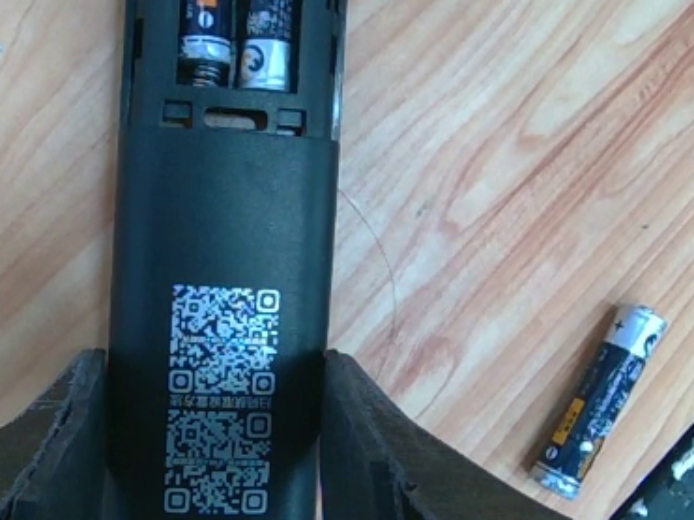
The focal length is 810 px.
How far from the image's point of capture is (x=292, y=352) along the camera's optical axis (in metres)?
0.140

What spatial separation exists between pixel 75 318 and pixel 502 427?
92 mm

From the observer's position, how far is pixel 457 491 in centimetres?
8.8

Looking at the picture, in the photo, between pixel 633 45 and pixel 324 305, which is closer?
pixel 324 305

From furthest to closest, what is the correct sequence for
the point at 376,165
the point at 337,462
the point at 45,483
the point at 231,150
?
the point at 376,165
the point at 231,150
the point at 337,462
the point at 45,483

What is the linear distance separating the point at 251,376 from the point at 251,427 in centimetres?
3.2

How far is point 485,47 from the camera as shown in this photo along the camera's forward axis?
6.68 inches

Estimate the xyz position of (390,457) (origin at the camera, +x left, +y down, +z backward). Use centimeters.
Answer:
(-0.5, 2.3, -9.7)

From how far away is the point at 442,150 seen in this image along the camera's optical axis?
0.551ft

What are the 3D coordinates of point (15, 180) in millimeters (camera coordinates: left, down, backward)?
(60, -15, -140)

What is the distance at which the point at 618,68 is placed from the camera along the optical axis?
0.591 feet

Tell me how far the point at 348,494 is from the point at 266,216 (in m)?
0.056

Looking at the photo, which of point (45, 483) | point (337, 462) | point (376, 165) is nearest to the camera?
point (45, 483)

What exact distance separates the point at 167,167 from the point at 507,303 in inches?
3.14

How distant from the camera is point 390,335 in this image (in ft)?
0.548

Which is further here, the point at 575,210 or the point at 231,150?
the point at 575,210

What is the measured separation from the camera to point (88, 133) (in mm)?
144

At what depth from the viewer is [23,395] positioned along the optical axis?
143 mm

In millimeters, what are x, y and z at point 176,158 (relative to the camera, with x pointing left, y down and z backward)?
(29, -17, -133)

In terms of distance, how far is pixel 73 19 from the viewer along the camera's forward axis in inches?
5.59

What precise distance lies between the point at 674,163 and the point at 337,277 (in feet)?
0.260

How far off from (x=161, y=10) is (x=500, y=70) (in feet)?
0.235

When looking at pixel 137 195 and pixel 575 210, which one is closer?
pixel 137 195
